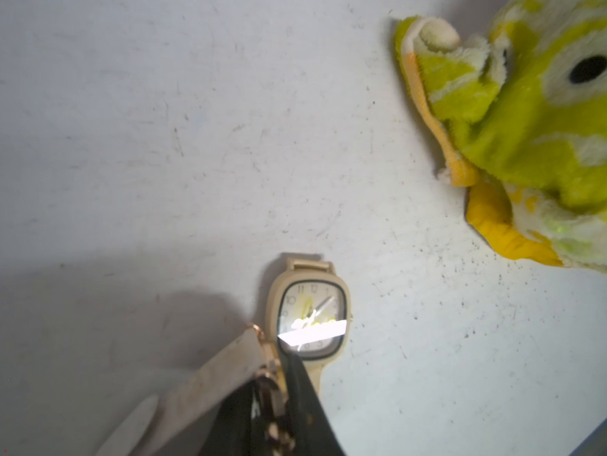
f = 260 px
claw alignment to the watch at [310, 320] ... Right 0.6 in / up 0.5 in
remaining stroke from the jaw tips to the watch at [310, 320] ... 0.3 in
